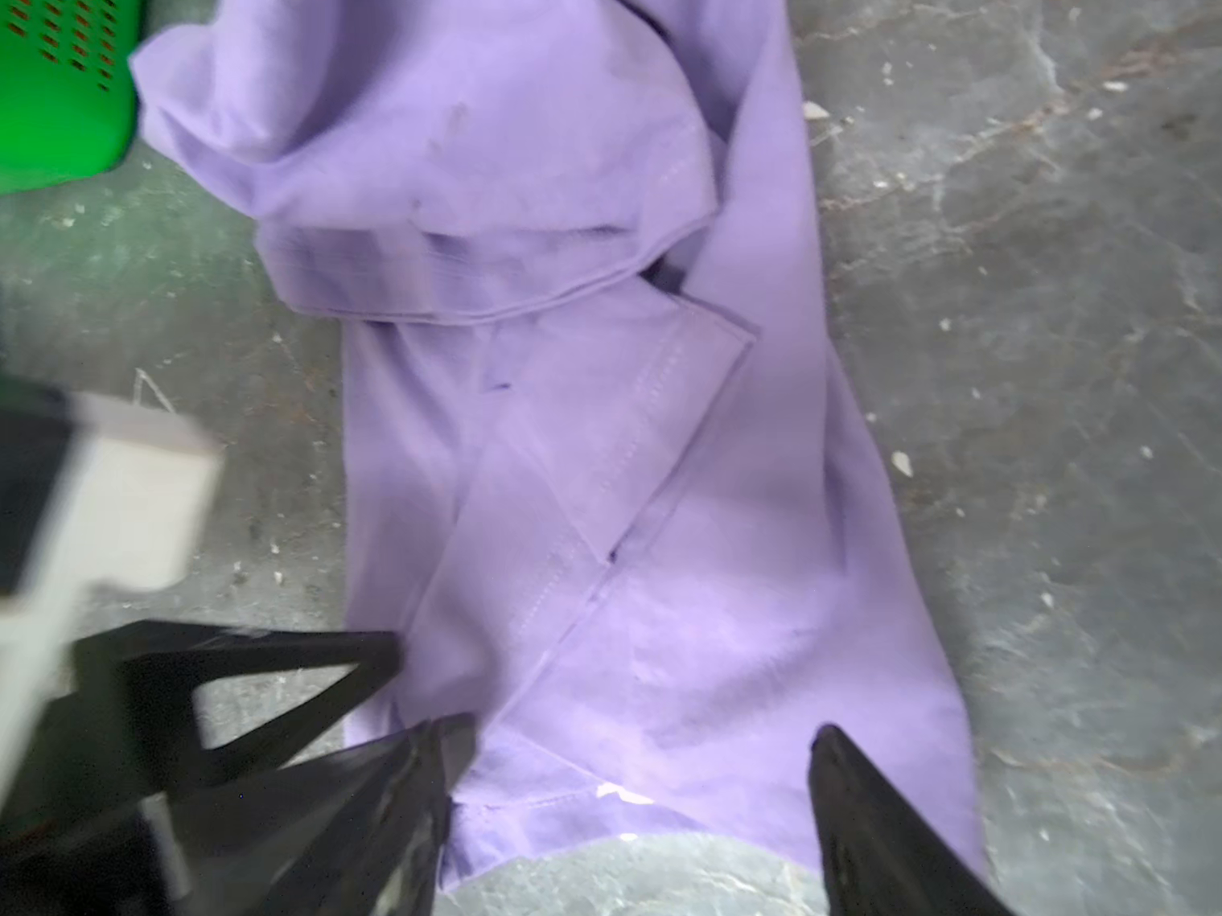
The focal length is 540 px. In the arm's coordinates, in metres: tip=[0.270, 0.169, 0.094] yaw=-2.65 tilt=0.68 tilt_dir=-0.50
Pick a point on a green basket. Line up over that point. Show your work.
Green basket: pixel (11, 30)
Going straight down, the gripper lands at: (716, 643)
Gap right in the image ~ -0.325 m
Gap up in the image ~ 0.248 m
Image right, in the arm's axes = (cos(yaw), sin(yaw)) = (cos(-2.65), sin(-2.65)) = (-0.882, -0.472)
Image up, in the arm's axes = (-sin(yaw), cos(yaw)) = (0.472, -0.882)
Move = gap right * image right + gap up * image up = -0.325 * (-0.882, -0.472) + 0.248 * (0.472, -0.882) = (0.404, -0.065) m
New position = tip + move = (0.270, 0.169) + (0.404, -0.065) = (0.674, 0.104) m
Length of the move = sqrt(0.404**2 + (-0.065)**2) = 0.409 m
Lined up to begin with (within 0.02 m)? 0.409 >= 0.02, so no
